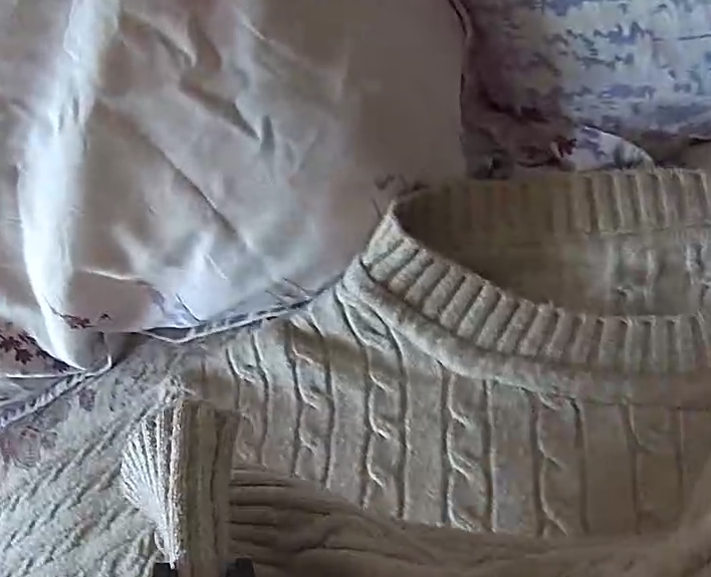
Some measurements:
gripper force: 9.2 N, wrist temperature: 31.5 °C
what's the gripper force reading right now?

9.2 N

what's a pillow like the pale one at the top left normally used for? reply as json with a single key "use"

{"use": "resting your head on"}

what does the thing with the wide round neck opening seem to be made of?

cable-knit yarn

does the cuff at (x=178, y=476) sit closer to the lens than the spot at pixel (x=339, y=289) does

Yes

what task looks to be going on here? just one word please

folding

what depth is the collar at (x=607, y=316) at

18.7 centimeters

